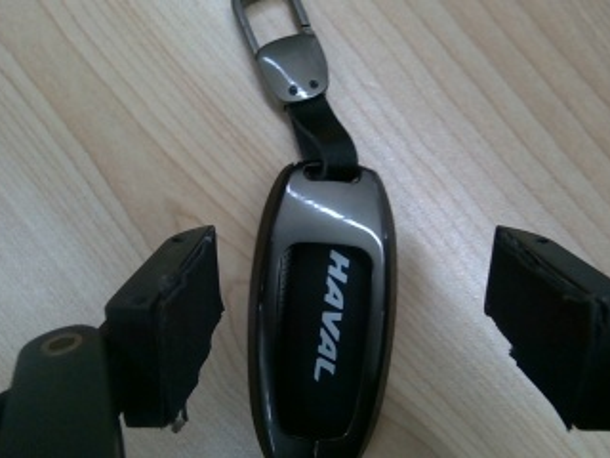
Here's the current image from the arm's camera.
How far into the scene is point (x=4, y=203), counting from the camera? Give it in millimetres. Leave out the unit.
133

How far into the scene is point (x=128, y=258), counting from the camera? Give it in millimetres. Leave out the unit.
132

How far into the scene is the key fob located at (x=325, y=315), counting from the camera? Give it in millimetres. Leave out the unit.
114

